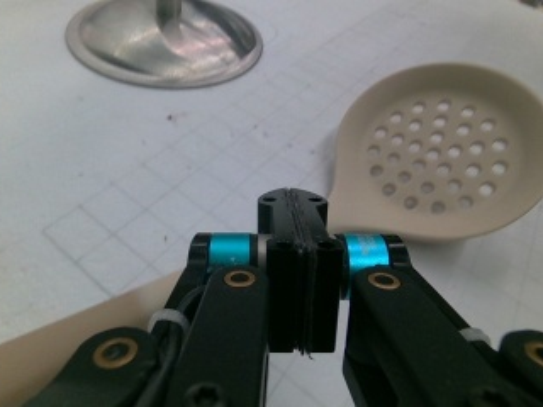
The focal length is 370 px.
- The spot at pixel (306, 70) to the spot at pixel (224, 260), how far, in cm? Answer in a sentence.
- distance from the spot at pixel (306, 70) to the spot at pixel (224, 260) is roughly 24.1 cm
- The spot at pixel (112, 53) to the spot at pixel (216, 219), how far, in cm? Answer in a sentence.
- distance from the spot at pixel (112, 53) to the spot at pixel (216, 219) is roughly 15.6 cm
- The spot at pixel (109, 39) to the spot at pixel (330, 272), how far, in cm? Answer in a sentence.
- distance from the spot at pixel (109, 39) to the spot at pixel (330, 272) is roughly 26.2 cm
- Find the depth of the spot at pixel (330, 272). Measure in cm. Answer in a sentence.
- Measured from the camera, the spot at pixel (330, 272) is 7.4 cm away.
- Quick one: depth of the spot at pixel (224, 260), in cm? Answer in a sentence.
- The camera sees the spot at pixel (224, 260) at a depth of 7.8 cm.
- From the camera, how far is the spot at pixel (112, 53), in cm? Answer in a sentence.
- The distance between the lens and the spot at pixel (112, 53) is 25.0 cm.
